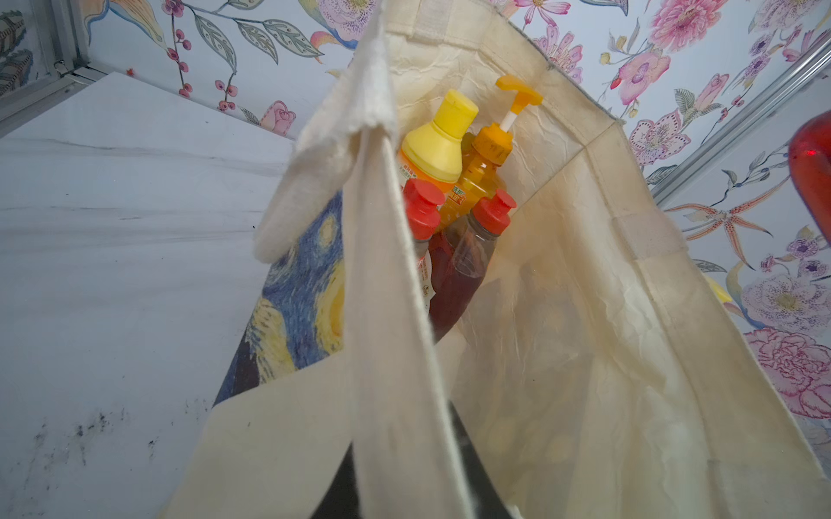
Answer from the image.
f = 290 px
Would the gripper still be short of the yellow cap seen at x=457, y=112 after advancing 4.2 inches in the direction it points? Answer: Yes.
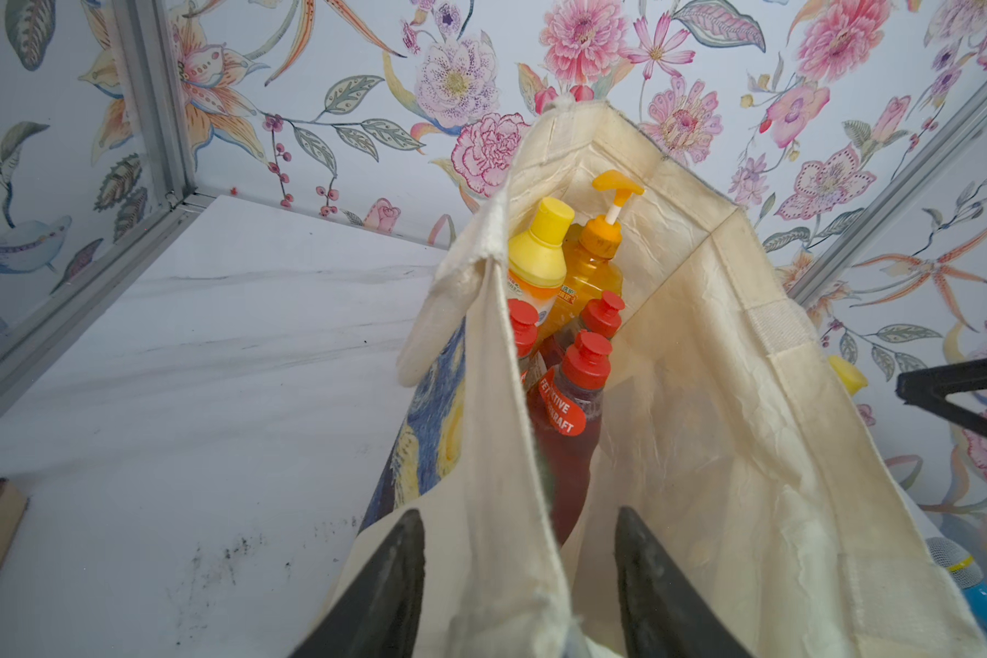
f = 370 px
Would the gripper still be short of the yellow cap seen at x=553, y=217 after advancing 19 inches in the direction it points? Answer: No.
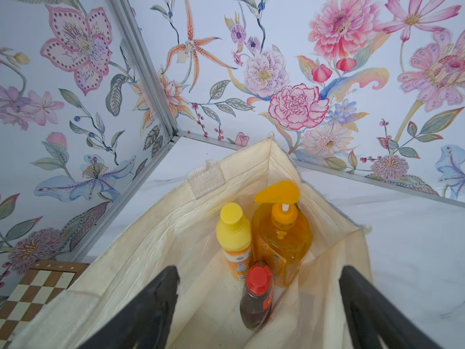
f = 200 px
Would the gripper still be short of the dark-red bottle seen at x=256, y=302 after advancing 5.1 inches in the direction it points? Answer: No.
